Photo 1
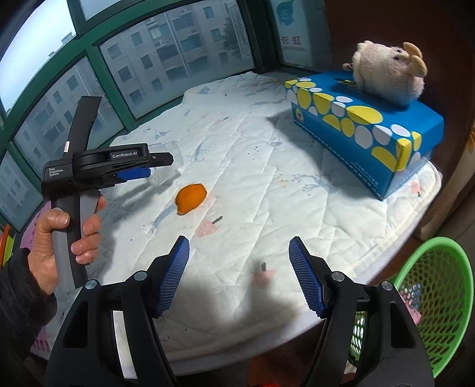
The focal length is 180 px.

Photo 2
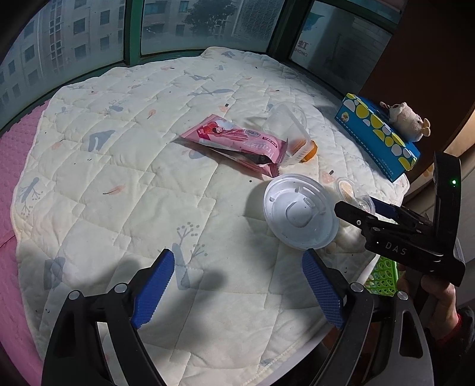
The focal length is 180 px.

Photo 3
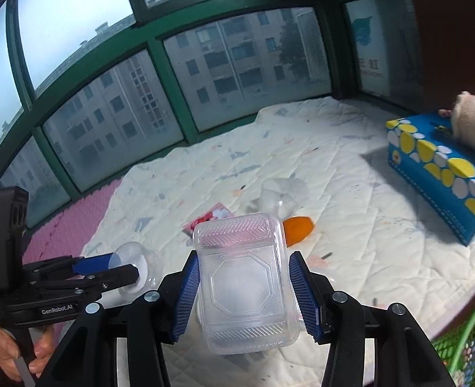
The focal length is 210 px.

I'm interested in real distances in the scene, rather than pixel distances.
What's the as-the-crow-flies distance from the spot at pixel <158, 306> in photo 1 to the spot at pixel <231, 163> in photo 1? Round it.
10 inches

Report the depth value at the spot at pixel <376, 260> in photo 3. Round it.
8 inches

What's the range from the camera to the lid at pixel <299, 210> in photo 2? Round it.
8 inches

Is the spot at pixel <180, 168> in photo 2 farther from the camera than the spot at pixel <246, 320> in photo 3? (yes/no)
yes

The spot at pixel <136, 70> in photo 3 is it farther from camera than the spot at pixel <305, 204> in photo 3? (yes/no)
yes

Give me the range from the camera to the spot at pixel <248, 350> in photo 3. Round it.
4 inches

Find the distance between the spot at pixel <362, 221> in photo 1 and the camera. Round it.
7 inches

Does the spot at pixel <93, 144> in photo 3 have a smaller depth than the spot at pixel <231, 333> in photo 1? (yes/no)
no

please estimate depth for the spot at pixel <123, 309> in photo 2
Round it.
2 inches

